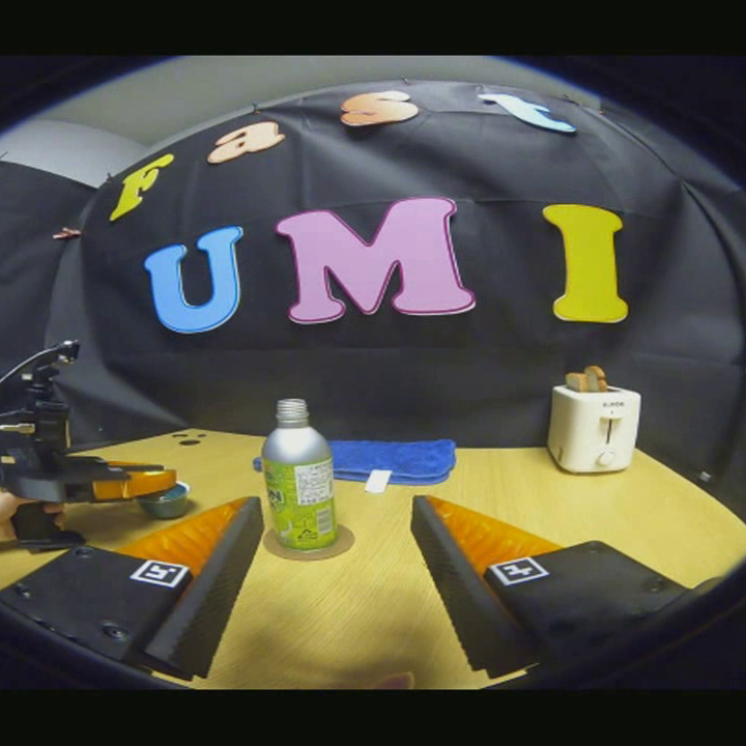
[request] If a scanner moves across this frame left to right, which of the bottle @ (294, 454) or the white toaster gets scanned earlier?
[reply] the bottle
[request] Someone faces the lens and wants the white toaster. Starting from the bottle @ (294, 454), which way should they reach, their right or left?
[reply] left
